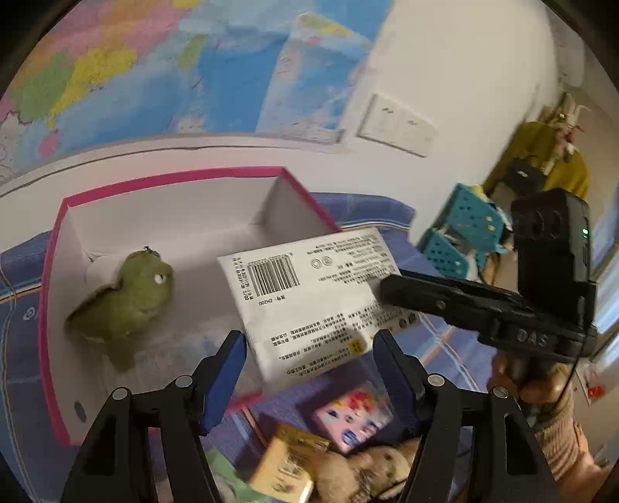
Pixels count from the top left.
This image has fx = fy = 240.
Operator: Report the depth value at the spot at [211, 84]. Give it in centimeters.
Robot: 18.9
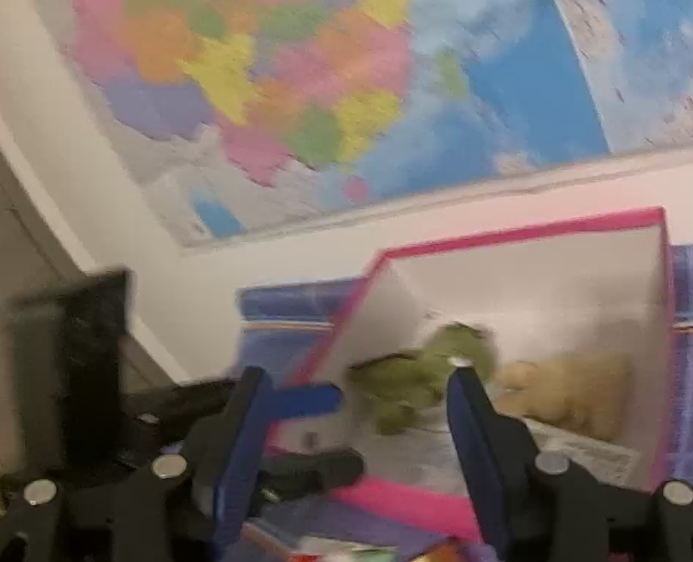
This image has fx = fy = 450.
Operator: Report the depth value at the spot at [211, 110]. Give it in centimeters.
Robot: 52.2
